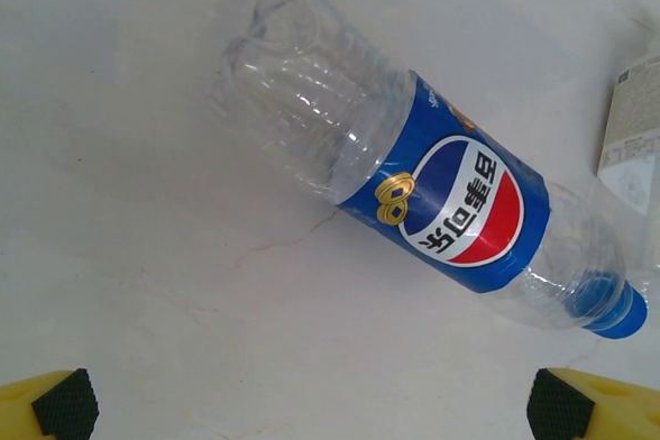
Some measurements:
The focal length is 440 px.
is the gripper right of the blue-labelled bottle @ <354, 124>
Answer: No.
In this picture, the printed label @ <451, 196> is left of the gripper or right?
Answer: Going by the photo, right.
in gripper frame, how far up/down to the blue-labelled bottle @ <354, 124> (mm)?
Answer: Go 39 mm up.
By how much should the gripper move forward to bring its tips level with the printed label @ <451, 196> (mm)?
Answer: Approximately 79 mm.
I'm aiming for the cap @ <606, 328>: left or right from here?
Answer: Right, judging by the image.
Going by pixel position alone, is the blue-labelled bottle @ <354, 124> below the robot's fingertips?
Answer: No.
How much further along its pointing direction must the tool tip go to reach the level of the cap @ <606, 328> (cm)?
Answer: I'd say 10.1 cm.
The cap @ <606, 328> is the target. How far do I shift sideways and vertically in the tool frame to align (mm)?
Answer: Move the gripper 146 mm right and 64 mm down.
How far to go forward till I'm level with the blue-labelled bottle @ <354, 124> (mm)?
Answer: About 80 mm along the axis.
